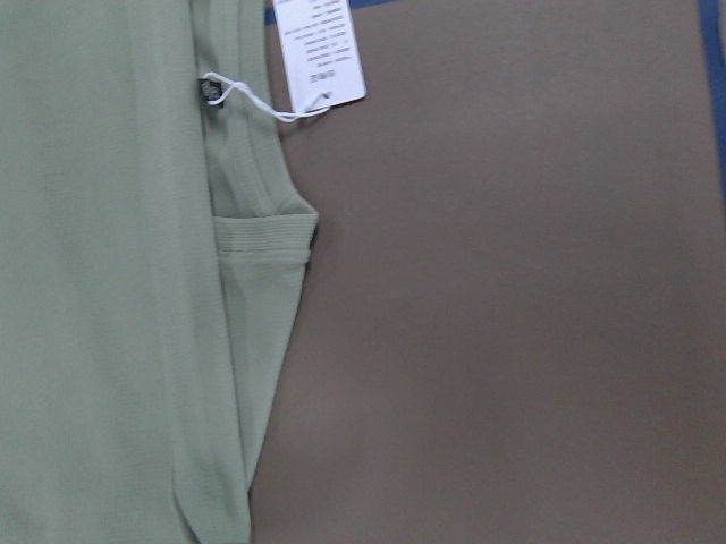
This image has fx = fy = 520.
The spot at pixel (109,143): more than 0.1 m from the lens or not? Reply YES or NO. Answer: YES.
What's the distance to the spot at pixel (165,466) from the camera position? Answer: Around 0.282 m.
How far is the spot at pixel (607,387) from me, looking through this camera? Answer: That's 0.245 m.
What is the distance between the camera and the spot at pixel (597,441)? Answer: It's about 0.244 m away.
